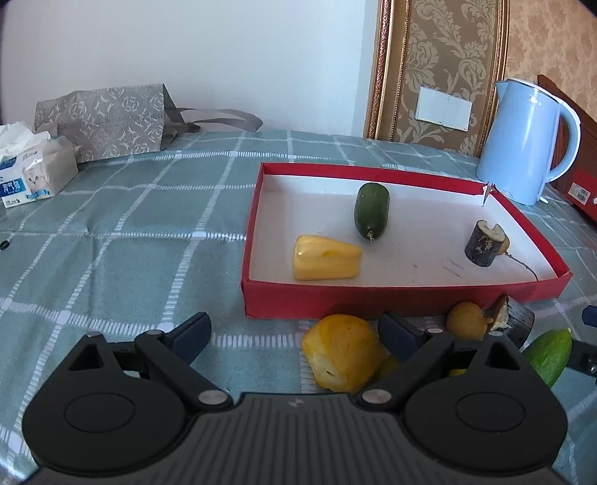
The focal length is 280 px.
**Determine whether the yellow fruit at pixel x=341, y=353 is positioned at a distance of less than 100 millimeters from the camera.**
No

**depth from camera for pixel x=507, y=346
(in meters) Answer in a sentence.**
Measured from the camera, pixel x=507, y=346 is 0.072 meters away.

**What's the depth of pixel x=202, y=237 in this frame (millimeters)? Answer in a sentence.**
Relative to the camera, pixel x=202, y=237 sits at a depth of 239 millimeters.

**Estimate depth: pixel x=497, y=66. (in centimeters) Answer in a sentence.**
The camera sees pixel x=497, y=66 at a depth of 50.0 centimeters.

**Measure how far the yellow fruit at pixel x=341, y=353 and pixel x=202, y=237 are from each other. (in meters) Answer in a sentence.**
Pixel x=202, y=237 lies at a distance from the yellow fruit at pixel x=341, y=353 of about 0.164 meters.

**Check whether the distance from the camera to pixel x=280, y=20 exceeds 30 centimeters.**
Yes

